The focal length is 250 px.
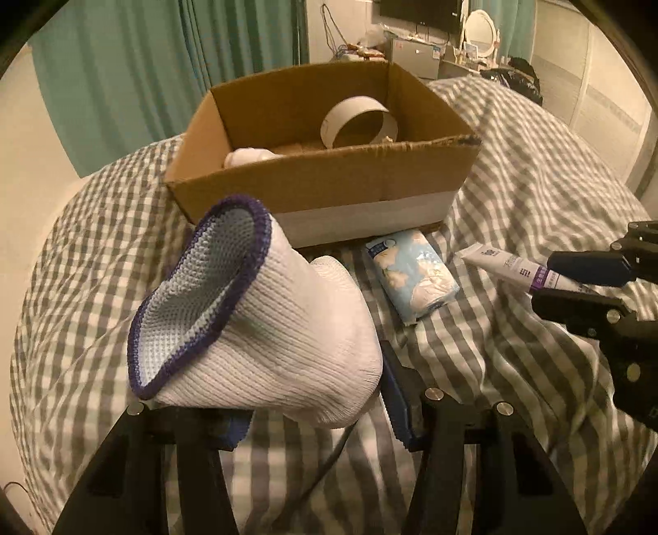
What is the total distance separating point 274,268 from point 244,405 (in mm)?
40

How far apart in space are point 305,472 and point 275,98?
34.9 cm

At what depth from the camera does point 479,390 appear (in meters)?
0.126

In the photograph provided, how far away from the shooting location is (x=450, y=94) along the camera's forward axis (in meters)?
0.279

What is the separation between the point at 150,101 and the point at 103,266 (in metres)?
1.361

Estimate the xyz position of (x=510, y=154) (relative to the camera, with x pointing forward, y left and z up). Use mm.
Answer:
(219, -240, 159)

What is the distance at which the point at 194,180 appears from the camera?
129mm

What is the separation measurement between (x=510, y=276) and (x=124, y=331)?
0.250 metres

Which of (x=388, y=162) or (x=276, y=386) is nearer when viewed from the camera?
(x=276, y=386)

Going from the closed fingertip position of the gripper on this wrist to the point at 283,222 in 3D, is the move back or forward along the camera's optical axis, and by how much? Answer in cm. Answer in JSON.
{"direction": "forward", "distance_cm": 4.4}

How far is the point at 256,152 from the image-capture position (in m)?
0.233

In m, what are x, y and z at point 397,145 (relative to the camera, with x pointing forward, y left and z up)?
(0.130, -0.047, 0.082)

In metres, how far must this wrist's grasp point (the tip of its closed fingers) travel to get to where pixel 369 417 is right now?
0.053

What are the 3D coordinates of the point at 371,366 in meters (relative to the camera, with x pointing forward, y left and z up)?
(0.088, -0.019, -0.031)

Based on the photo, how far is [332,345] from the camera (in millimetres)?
73

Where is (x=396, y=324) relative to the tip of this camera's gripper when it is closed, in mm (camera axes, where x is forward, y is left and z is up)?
(60, -61, 2)

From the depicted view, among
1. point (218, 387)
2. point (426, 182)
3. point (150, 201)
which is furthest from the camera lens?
point (150, 201)

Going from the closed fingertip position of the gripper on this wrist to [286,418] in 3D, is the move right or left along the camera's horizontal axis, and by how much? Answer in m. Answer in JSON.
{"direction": "left", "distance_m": 0.020}

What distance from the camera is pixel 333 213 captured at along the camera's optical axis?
17.5 cm

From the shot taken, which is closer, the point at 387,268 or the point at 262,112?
the point at 387,268

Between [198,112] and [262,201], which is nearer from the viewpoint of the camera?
[262,201]

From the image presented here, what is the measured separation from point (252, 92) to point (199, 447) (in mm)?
320

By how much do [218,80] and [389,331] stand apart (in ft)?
7.634

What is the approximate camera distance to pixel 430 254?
0.645 feet

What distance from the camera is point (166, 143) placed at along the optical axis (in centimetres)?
34.5

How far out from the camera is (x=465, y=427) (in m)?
0.060

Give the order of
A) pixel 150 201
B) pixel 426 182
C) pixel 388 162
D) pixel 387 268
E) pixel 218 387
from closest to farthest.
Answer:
pixel 218 387 → pixel 388 162 → pixel 426 182 → pixel 387 268 → pixel 150 201
